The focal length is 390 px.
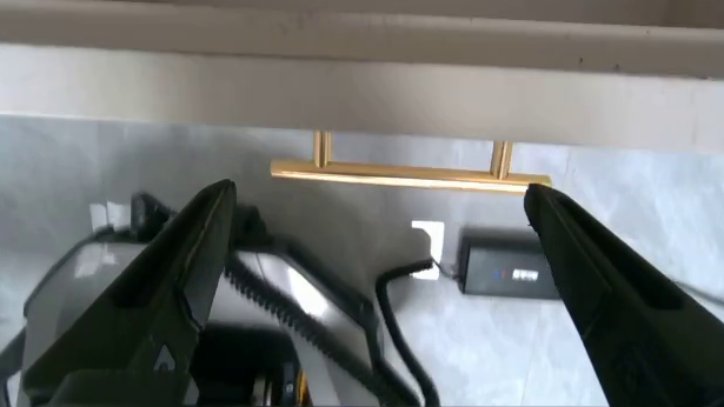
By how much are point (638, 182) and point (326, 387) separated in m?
0.614

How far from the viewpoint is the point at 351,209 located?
0.690 meters

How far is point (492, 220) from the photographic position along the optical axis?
0.690 metres

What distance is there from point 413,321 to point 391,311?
2.02 inches

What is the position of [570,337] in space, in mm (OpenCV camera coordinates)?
(413, 265, 763)

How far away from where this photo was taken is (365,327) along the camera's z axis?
490 mm

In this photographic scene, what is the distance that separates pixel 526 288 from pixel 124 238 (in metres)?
0.639

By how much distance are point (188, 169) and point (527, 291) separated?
64.3 centimetres

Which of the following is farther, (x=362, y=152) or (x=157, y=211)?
(x=362, y=152)

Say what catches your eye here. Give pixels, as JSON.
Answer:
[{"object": "gold handle", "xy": [410, 174]}]

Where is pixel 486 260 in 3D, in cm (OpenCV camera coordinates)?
(21.8, 10.0, 67.7)

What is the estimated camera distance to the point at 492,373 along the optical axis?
79.7cm

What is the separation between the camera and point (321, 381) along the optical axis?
0.493m

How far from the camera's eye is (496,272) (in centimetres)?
68.2

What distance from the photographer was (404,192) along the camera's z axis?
0.681 meters

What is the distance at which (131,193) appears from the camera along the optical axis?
686 mm

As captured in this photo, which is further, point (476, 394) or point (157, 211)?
point (476, 394)
